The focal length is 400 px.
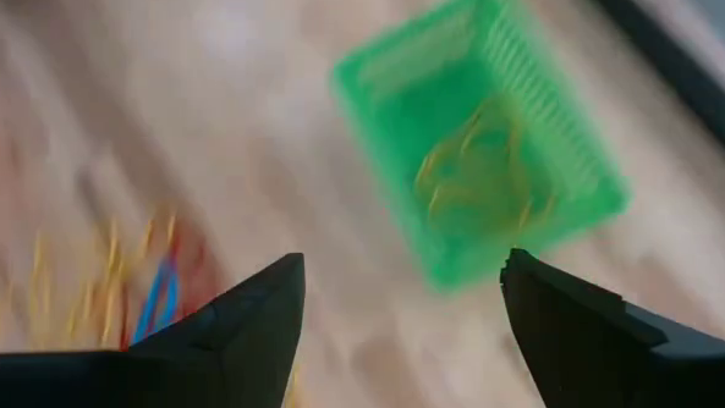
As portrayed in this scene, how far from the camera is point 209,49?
328 mm

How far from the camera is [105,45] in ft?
1.150

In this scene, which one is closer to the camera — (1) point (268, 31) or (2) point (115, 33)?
(1) point (268, 31)

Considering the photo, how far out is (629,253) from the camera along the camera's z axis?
0.813 ft

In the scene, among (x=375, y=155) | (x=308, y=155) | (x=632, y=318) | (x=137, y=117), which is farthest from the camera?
(x=137, y=117)

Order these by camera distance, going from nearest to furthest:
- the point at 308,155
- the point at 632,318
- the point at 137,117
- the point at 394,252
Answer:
1. the point at 632,318
2. the point at 394,252
3. the point at 308,155
4. the point at 137,117

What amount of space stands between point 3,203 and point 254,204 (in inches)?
9.68

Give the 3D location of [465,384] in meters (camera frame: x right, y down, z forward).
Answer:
(0.068, 0.120, 0.262)

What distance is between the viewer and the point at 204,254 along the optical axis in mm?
311

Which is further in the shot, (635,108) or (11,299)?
(11,299)

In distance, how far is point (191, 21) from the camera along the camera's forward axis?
334 mm

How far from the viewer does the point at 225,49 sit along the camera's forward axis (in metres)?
0.325

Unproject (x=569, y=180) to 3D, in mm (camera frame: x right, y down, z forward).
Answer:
(132, -15, 249)

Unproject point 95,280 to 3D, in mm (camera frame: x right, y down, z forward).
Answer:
(-220, 63, 330)

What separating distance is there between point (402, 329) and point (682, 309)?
174 millimetres

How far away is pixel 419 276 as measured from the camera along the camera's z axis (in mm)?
275

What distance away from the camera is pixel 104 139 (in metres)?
0.342

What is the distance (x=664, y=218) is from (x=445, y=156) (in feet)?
0.468

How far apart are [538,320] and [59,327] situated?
0.391 metres

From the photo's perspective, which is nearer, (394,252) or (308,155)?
(394,252)

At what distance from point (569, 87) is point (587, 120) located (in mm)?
26

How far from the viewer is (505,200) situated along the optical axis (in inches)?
10.32

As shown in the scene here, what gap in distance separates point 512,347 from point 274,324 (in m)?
0.223
